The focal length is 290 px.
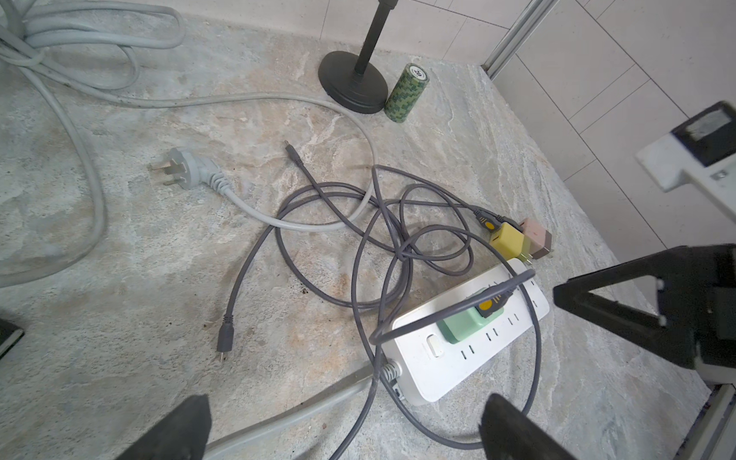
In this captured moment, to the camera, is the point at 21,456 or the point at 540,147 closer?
the point at 21,456

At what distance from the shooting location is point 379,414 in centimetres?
24.3

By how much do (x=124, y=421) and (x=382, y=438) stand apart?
0.189m

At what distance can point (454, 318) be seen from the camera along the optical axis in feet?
0.849

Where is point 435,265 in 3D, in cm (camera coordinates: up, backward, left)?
(-4.1, -34.4, -7.8)

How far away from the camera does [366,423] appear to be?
0.235 m

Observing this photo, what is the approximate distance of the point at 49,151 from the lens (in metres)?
0.223

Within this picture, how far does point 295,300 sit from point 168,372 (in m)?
0.106

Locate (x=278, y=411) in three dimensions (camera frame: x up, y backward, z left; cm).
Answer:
(-13.1, -21.1, 6.9)

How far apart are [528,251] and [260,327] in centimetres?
38.3

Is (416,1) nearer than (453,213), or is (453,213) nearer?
(453,213)

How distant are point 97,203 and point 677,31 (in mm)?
824

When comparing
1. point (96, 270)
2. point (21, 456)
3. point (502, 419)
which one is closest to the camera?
point (502, 419)

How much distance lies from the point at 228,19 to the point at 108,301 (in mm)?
403

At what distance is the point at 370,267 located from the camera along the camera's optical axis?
310 millimetres

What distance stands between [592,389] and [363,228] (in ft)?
1.114

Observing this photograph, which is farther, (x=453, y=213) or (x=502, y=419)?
(x=453, y=213)

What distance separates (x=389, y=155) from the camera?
0.412 metres

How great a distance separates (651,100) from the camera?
549 millimetres

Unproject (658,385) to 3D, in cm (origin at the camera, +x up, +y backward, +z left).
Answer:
(-20.4, -42.8, -40.5)

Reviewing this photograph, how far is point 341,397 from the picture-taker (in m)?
0.234

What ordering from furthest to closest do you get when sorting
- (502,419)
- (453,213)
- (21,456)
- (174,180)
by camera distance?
(453,213) → (174,180) → (21,456) → (502,419)

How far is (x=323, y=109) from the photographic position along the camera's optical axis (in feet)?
1.310
